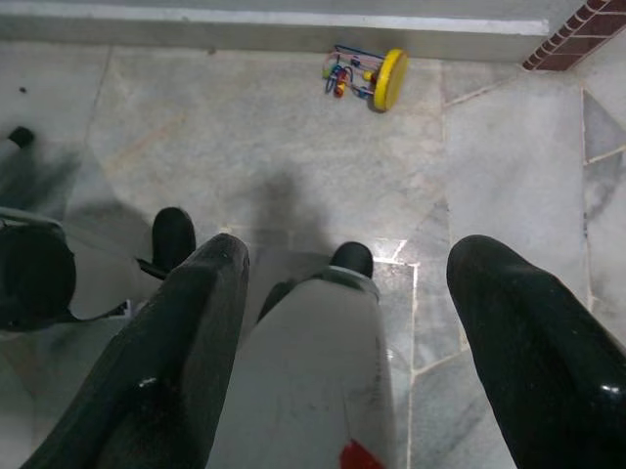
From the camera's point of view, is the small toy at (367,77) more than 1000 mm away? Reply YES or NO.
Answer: NO
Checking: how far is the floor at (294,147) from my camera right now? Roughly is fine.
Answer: 658 mm
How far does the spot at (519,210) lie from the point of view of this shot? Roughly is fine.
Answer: 625 mm
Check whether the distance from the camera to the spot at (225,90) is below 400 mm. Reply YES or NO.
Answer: NO
